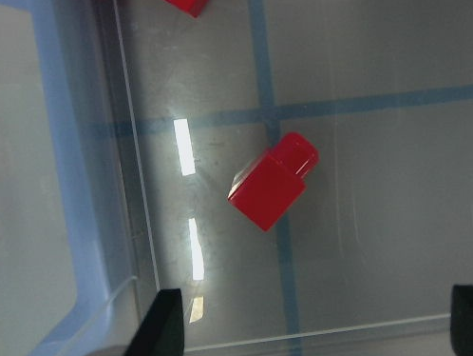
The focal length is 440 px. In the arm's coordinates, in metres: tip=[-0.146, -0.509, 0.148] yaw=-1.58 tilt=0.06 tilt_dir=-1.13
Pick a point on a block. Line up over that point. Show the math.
Block: pixel (273, 184)
Going straight down, the gripper lands at: (289, 205)
Error right in the image ≈ -0.011 m
Error up in the image ≈ 0.022 m
Image right, in the arm's axes = (cos(yaw), sin(yaw)) = (cos(-1.58), sin(-1.58)) = (-0.009, -1.000)
Image up, in the arm's axes = (-sin(yaw), cos(yaw)) = (1.000, -0.009)
Move = error right · image right + error up · image up = -0.011 · (-0.009, -1.000) + 0.022 · (1.000, -0.009) = (0.022, 0.011) m
Target = tip + move = (-0.146, -0.509) + (0.022, 0.011) = (-0.124, -0.498) m
Distance to move = √(0.022² + 0.011²) = 0.025 m
Lined up before the move (within 0.02 m)? 0.025 ≥ 0.02, so no
